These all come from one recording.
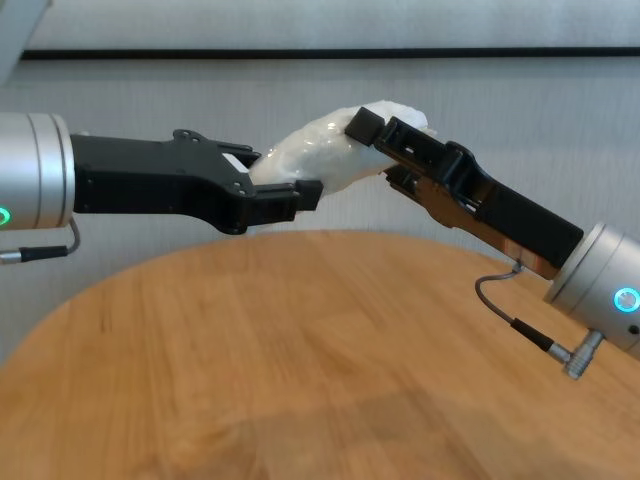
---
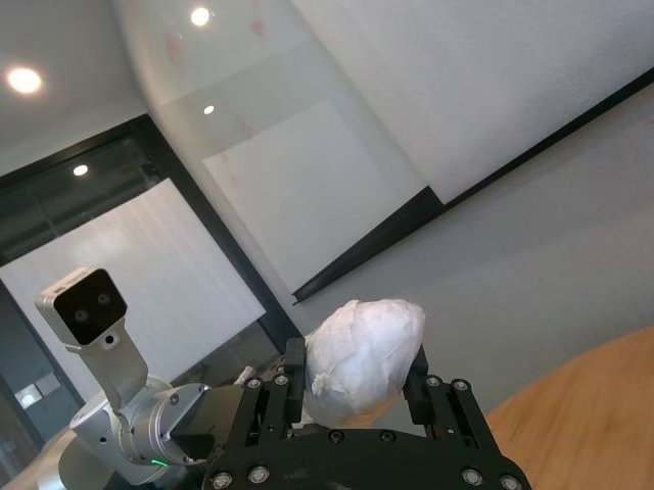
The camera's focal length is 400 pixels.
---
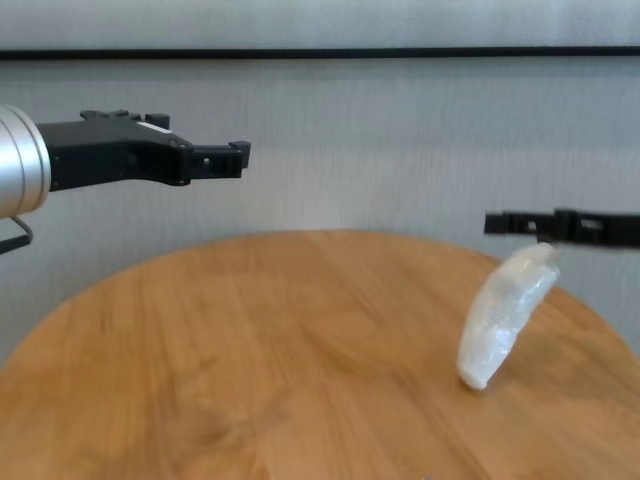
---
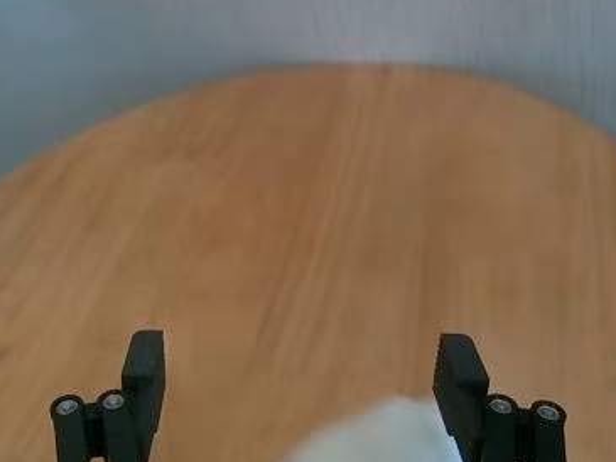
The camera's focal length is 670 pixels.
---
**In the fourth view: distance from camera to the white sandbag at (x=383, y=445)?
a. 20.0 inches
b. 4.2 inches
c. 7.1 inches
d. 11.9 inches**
d

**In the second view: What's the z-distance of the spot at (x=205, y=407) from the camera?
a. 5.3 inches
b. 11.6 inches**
b

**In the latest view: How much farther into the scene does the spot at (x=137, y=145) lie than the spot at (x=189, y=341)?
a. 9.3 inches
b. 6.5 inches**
b

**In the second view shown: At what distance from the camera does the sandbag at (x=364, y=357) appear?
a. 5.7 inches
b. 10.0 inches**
a

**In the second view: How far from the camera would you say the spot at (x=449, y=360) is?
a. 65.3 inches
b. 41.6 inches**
b

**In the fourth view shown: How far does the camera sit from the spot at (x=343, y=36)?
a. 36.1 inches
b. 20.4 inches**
b

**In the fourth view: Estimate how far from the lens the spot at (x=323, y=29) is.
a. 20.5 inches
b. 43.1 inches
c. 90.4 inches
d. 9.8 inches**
a

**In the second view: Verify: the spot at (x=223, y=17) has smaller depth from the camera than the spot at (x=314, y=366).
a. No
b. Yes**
a

